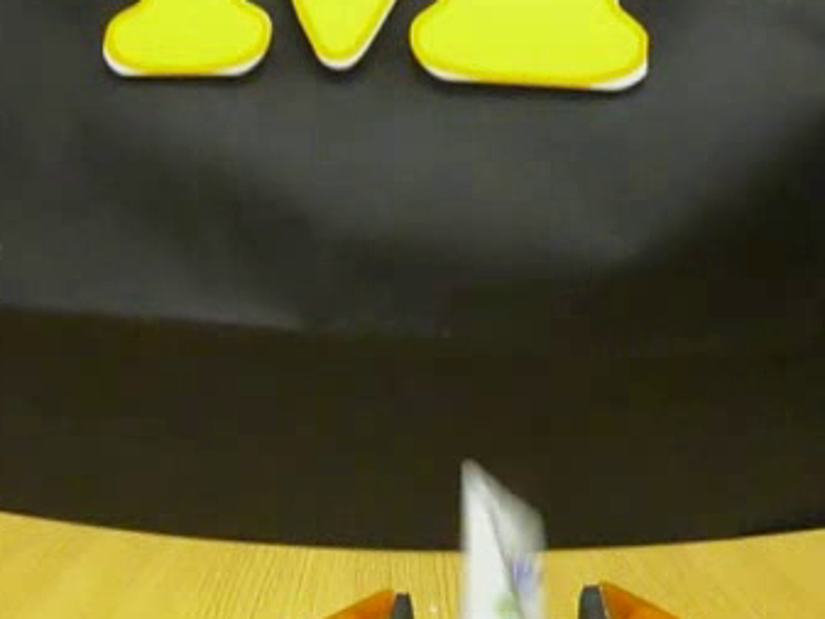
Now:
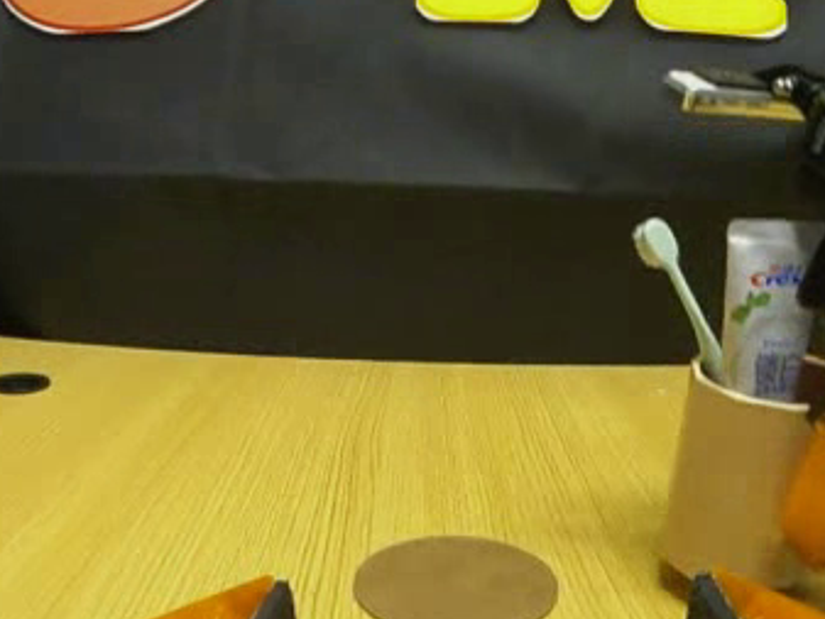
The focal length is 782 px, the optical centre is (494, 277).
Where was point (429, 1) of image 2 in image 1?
[120, 45]
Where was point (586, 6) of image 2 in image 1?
[336, 45]
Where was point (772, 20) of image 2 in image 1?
[624, 61]
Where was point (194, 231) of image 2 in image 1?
out of view
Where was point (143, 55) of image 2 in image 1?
out of view
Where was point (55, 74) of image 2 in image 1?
out of view
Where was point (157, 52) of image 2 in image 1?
out of view
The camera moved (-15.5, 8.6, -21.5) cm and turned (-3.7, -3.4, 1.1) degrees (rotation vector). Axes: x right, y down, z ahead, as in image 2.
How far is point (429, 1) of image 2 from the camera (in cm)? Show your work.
In image 1: (120, 45)
Lens distortion: too large to triangulate
Depth by eye ≈ 64.1 cm
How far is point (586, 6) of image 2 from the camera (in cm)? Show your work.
In image 1: (336, 45)
Lens distortion: too large to triangulate
Depth by eye ≈ 65.0 cm
